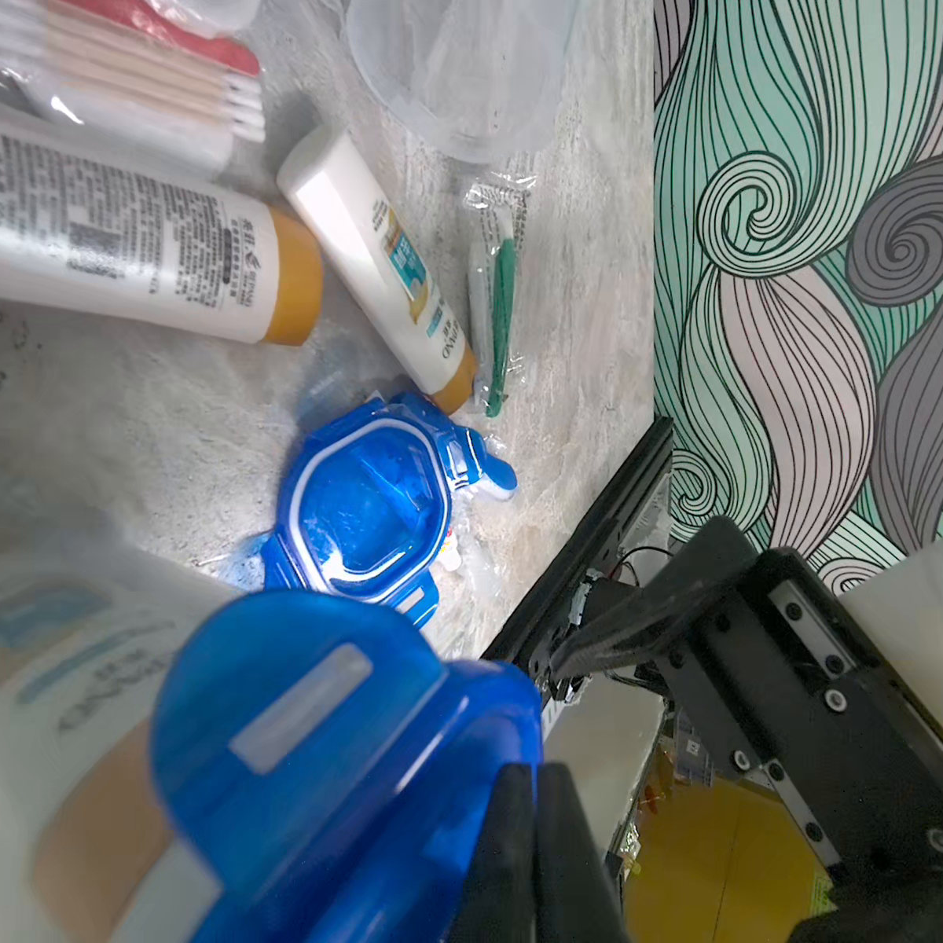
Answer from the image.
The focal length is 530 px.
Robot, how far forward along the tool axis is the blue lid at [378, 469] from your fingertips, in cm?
15.4 centimetres

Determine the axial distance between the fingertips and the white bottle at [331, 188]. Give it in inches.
5.8 inches

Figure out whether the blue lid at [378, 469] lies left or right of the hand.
left

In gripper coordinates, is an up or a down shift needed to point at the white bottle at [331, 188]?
up

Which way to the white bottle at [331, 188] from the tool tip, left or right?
left

